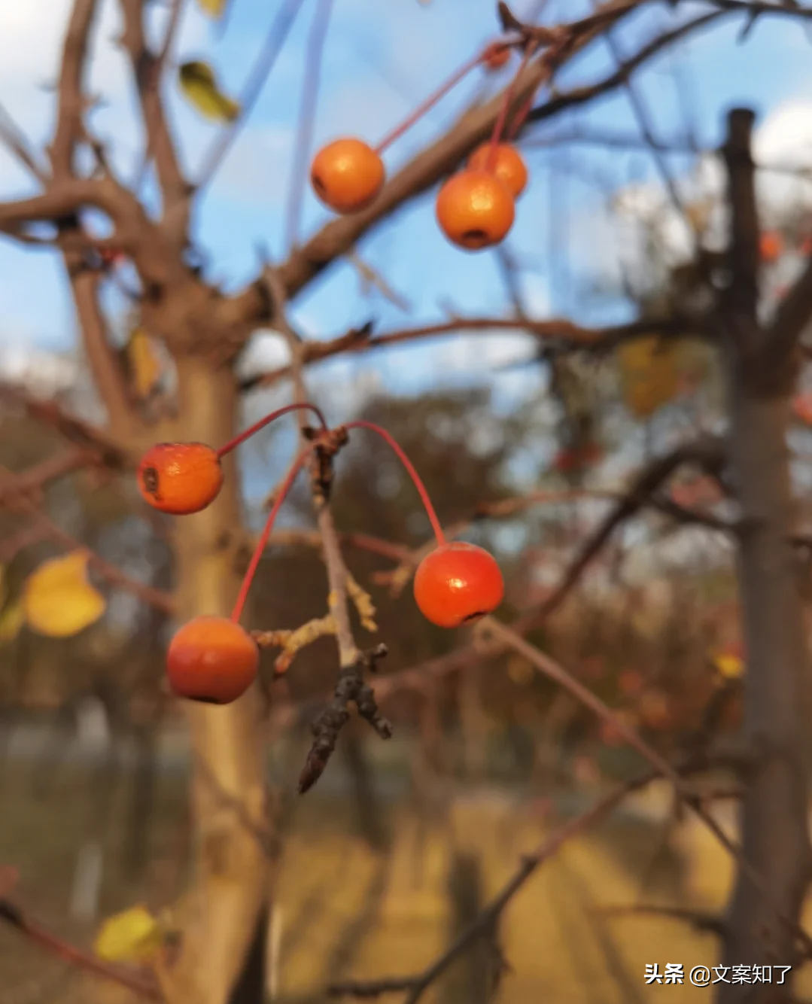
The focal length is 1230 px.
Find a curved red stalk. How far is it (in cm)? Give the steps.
Pixel: (269, 529)
Opposite edges: (231, 618), (311, 442)
Apparent span = √((311 - 231)² + (618 - 442)²) = 193 px
Actual span ≈ 2.4 cm
Distance = focal length · actual span / apparent span = 1230 · 2.4 / 193 = 15.3 cm
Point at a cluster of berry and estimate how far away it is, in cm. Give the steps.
Pixel: (222, 639)
Opposite edges: (144, 497), (499, 573)
Apparent span = √((499 - 144)² + (573 - 497)²) = 363 px
Actual span ≈ 4.1 cm
Distance = focal length · actual span / apparent span = 1230 · 4.1 / 363 = 13.9 cm
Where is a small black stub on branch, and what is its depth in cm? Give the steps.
Pixel: (339, 715)
Opposite edges: (299, 793), (384, 645)
Apparent span = √((384 - 299)² + (793 - 645)²) = 171 px
Actual span ≈ 1.7 cm
Distance = focal length · actual span / apparent span = 1230 · 1.7 / 171 = 12.2 cm
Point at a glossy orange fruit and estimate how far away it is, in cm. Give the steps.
Pixel: (212, 661)
Opposite edges: (167, 669), (258, 652)
Apparent span = √((258 - 167)² + (669 - 652)²) = 93 px
Actual span ≈ 1.1 cm
Distance = focal length · actual span / apparent span = 1230 · 1.1 / 93 = 14.5 cm
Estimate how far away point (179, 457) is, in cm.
13.9
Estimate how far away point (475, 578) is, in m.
0.14
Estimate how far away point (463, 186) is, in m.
0.17
